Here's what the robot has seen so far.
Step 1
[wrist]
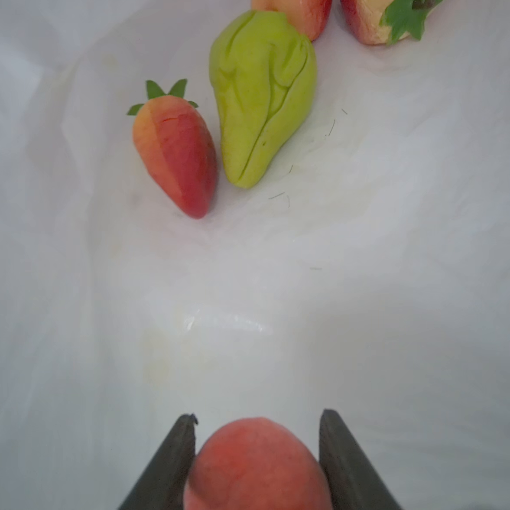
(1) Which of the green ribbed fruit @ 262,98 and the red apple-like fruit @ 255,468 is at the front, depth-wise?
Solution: the red apple-like fruit
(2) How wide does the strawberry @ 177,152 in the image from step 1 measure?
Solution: 4.5 centimetres
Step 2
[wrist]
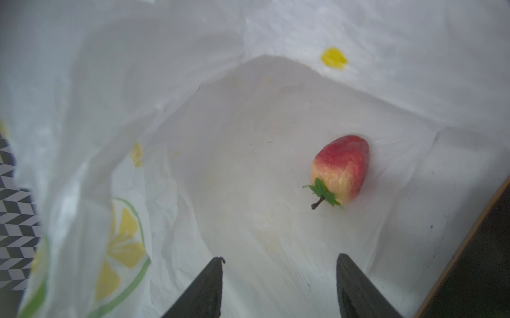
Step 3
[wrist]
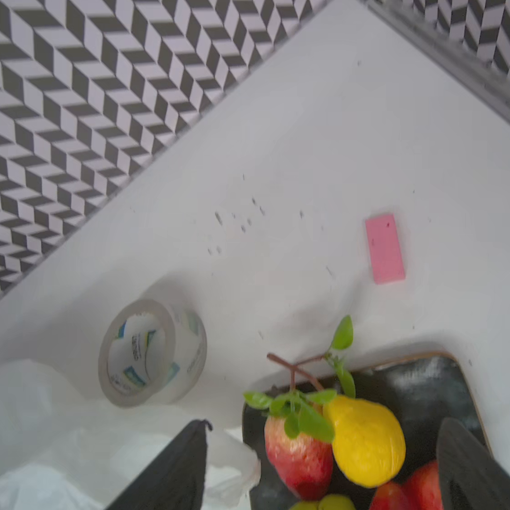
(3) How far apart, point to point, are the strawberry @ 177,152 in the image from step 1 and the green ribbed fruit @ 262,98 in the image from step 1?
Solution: 5.8 centimetres
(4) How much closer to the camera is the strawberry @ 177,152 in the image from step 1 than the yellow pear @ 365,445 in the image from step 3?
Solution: 3.9 centimetres
